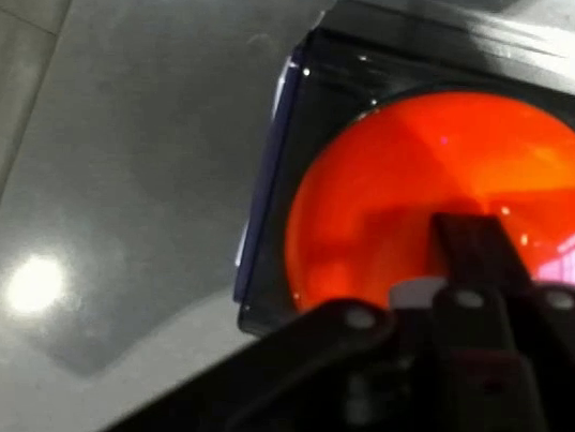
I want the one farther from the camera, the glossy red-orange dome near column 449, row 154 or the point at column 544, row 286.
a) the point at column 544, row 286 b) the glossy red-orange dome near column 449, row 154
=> b
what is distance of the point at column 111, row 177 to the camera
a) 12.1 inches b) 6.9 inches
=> a
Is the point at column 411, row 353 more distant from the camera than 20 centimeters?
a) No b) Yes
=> a
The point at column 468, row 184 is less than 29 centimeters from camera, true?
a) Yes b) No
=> a
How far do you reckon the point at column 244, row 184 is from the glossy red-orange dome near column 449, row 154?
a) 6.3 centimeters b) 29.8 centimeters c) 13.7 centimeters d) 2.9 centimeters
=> c
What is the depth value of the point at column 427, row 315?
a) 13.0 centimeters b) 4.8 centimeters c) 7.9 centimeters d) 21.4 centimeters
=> a
